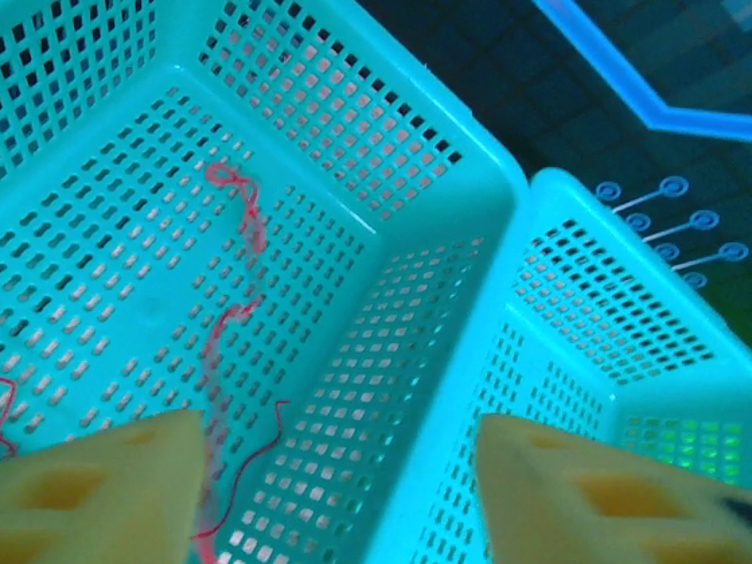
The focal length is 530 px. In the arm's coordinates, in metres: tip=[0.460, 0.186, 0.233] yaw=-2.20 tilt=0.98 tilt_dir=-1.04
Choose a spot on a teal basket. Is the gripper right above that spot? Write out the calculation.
Teal basket: pixel (124, 58)
Spot straight below the gripper: (129, 452)
Gap right in the image ≈ -0.041 m
Gap up in the image ≈ 0.210 m
Image right, in the arm's axes = (cos(yaw), sin(yaw)) = (cos(-2.20), sin(-2.20)) = (-0.589, -0.808)
Image up, in the arm's axes = (-sin(yaw), cos(yaw)) = (0.808, -0.589)
Move = gap right × image right + gap up × image up = -0.041 × (-0.589, -0.808) + 0.210 × (0.808, -0.589) = (0.194, -0.091) m
Goal = tip + move = (0.460, 0.186) + (0.194, -0.091) = (0.654, 0.095) m
Length of the move = √(0.194² + (-0.091)²) = 0.214 m
Lined up (within 0.02 m)? 0.214 ≥ 0.02, so no
